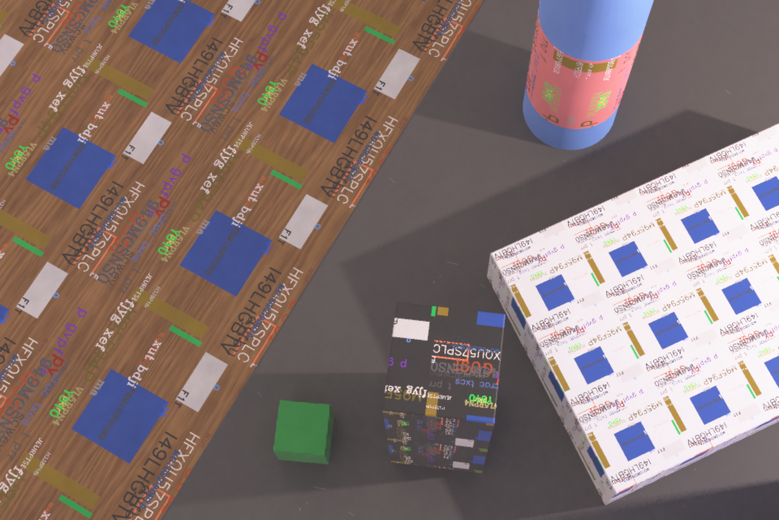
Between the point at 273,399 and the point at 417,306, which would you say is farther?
the point at 273,399

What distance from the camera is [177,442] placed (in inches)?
62.73

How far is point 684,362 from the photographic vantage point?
34.40 inches

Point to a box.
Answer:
(442,386)

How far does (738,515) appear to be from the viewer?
893mm

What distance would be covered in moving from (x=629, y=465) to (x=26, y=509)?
0.97 metres

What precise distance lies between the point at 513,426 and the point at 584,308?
107 mm

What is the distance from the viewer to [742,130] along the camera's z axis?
993 millimetres

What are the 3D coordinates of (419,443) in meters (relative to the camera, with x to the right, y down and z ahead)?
(0.020, 0.124, 0.825)

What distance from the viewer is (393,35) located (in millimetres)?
1779

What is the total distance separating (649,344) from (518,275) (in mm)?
106

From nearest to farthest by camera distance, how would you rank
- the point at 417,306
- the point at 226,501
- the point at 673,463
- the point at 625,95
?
the point at 417,306 → the point at 673,463 → the point at 226,501 → the point at 625,95

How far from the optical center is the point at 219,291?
165.9 cm

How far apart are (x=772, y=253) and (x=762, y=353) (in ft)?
0.25

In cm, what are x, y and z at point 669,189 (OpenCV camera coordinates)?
(21.0, -5.3, 91.7)

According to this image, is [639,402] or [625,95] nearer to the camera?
[639,402]

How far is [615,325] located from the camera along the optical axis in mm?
884

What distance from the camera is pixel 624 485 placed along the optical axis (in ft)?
2.78
